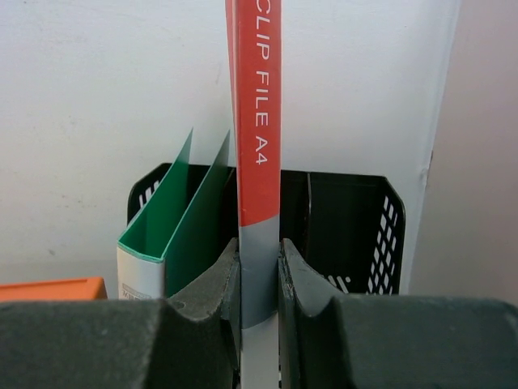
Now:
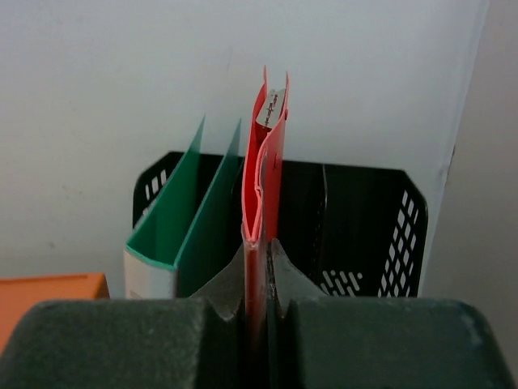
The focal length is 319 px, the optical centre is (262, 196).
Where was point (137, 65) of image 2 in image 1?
[131, 80]
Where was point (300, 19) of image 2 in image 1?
[283, 36]
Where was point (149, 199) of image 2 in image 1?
[142, 206]
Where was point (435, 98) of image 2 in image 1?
[412, 106]
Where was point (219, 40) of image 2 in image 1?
[208, 56]
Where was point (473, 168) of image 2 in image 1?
[449, 172]
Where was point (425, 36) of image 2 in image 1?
[400, 50]
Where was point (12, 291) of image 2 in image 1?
[15, 295]
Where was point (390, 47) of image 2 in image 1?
[368, 60]
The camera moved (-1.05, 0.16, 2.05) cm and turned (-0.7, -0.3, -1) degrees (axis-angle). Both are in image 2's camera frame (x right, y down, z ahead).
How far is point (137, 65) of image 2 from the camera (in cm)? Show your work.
Match in image 1: (131, 80)
Lens distortion: small
Corrected for the turn = (131, 80) rotated by (0.7, 0.3, 1) degrees = (134, 74)
Parallax in y = 74 - 65 = 9 px, too small to triangulate
Depth by eye ~ 32.5 cm
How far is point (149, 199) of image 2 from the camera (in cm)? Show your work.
Match in image 1: (142, 206)
Lens distortion: small
Corrected for the turn = (142, 206) rotated by (0.7, 0.3, 1) degrees = (144, 200)
Parallax in x = 144 - 149 = -5 px, too small to triangulate
Depth by eye ~ 29.1 cm
